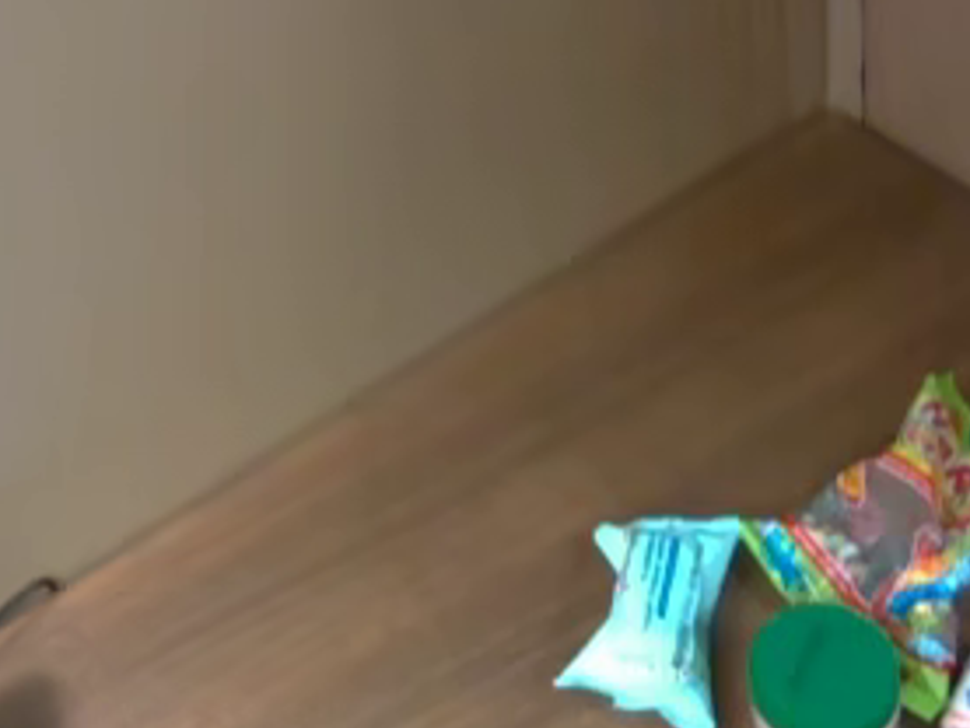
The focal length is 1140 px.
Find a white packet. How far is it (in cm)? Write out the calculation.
Position in the image: (646, 659)
Edges: (635, 708), (656, 520)
Apparent size = sqrt((656 - 635)^2 + (708 - 520)^2) = 189 px
Physical size: about 10.5 cm
Distance = focal length * physical size / apparent size = 1140 * 10.5 / 189 = 63.3 cm
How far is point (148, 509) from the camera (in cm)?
82.3
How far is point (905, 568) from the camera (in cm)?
62.1
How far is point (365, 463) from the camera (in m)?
0.801
